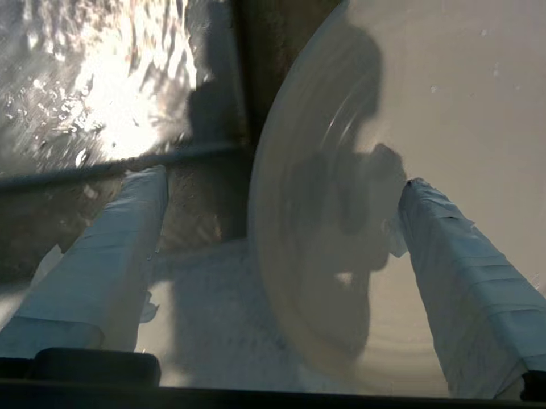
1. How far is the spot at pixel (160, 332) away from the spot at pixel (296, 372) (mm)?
approx. 73 millimeters
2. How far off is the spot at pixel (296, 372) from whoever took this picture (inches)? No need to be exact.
approx. 8 inches
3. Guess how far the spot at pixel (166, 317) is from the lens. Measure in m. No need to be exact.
approx. 0.17 meters
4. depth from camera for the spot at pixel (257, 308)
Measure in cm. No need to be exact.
approx. 18 centimeters
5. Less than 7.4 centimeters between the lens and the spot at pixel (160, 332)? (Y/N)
N
